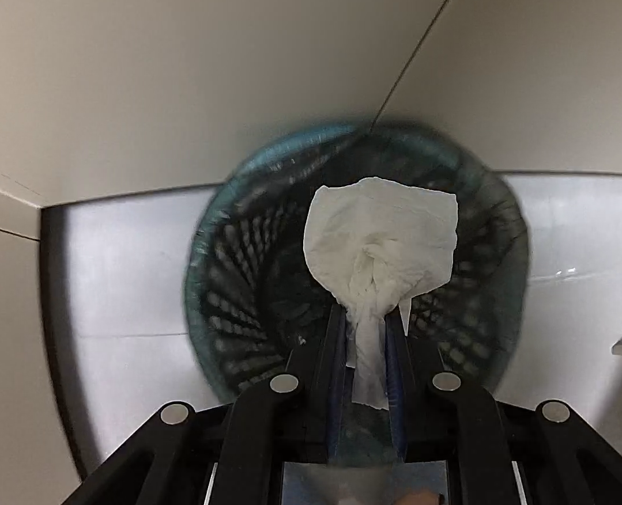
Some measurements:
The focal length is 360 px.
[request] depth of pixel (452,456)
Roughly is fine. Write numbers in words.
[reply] six centimetres
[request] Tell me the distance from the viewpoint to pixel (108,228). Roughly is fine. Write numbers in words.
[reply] forty-nine centimetres
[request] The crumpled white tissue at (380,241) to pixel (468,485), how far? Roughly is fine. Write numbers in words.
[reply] nine centimetres
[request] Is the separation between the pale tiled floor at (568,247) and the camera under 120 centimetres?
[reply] yes
